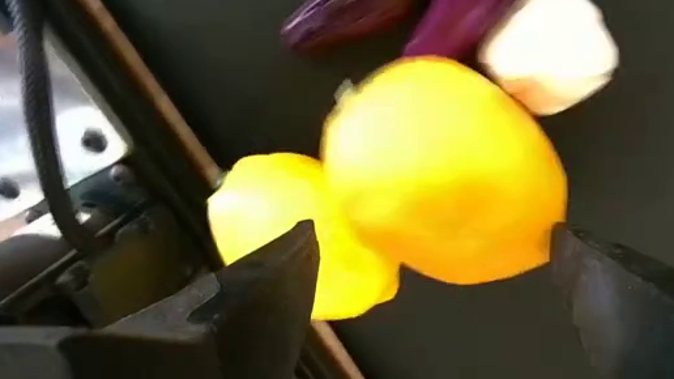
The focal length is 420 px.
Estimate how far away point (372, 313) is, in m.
0.191
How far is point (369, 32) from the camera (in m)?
0.131
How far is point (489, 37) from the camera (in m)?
0.117
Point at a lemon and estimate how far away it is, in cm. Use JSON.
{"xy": [444, 177], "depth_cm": 10.0}
